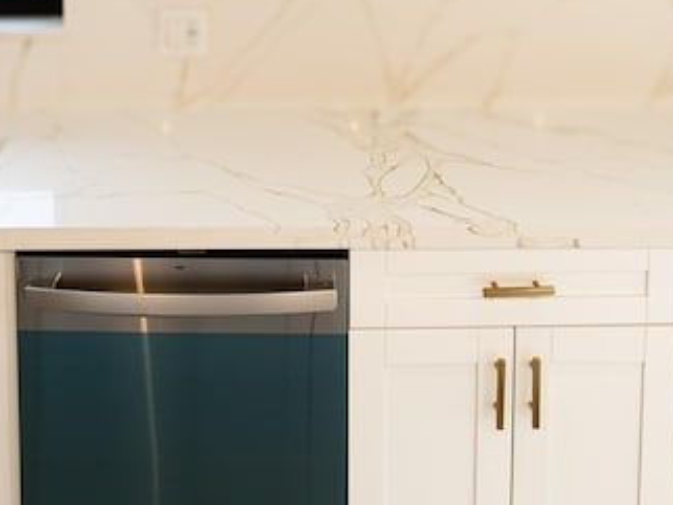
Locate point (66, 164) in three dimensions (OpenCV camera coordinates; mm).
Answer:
(-480, -156, 3466)

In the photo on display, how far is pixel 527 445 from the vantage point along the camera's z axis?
3172 millimetres

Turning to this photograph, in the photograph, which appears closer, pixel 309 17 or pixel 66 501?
pixel 66 501

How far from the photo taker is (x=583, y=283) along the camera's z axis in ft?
10.2

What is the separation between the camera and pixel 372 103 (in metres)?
3.93

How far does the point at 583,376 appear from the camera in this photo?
315cm

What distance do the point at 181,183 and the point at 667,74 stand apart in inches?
45.0

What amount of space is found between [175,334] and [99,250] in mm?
178

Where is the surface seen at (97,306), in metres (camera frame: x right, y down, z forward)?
(-0.37, 0.08, 3.04)

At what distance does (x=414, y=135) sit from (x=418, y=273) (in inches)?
26.7

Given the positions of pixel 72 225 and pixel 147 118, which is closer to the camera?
pixel 72 225

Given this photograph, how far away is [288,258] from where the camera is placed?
3074 millimetres

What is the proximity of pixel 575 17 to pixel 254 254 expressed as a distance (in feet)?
3.69

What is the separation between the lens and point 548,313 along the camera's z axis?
3116 mm

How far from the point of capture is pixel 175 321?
10.1 ft

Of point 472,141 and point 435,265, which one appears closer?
point 435,265

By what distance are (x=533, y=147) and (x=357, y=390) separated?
2.41 feet

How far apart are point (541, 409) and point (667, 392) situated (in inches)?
8.0

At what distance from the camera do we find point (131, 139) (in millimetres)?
3683

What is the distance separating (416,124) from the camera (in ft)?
12.5

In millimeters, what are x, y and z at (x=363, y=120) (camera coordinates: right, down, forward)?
(53, -258, 3844)
